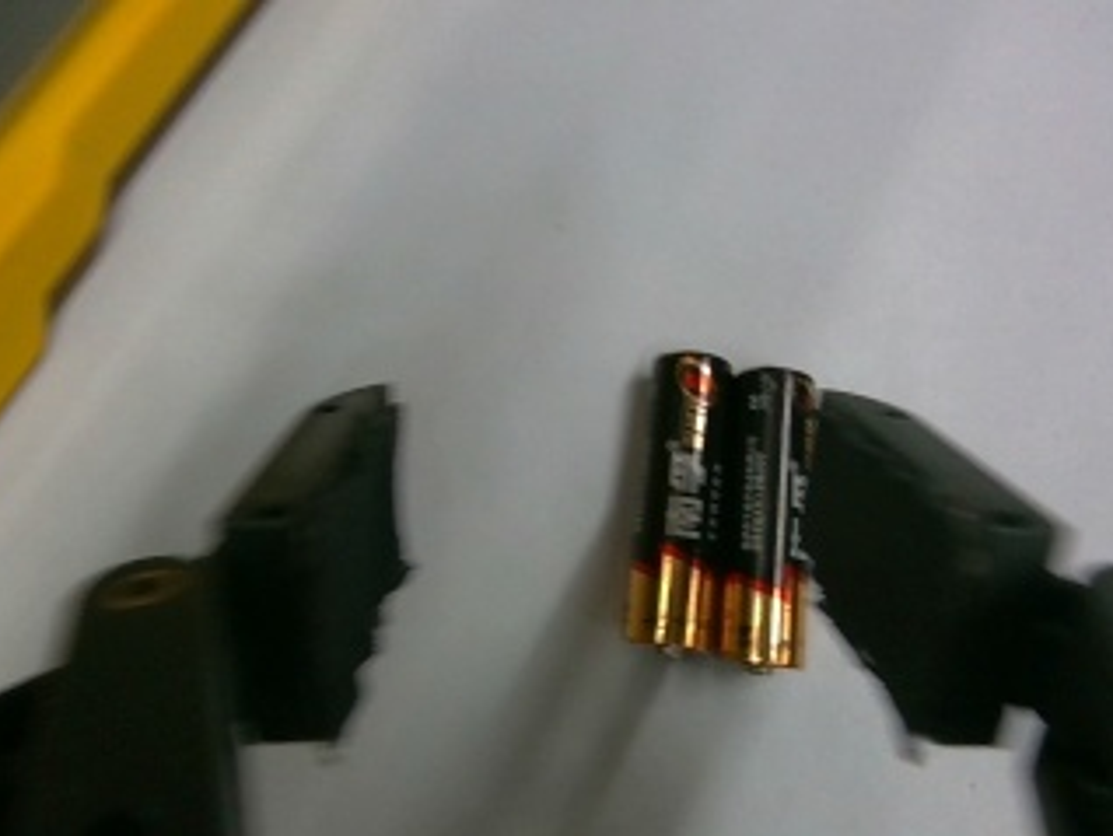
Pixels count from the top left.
Does the copper-and-black cylindrical battery @ [673, 568] measure less than 3 centimetres from side to side?
Answer:
Yep
Let me know the depth of the copper-and-black cylindrical battery @ [673, 568]. I need it in centimetres. Reply in plain English.
Answer:
11.8 centimetres or so.
How much length does the copper-and-black cylindrical battery @ [673, 568] have (centimetres)? Reply in plain English.
Answer:
That's around 4.7 centimetres.
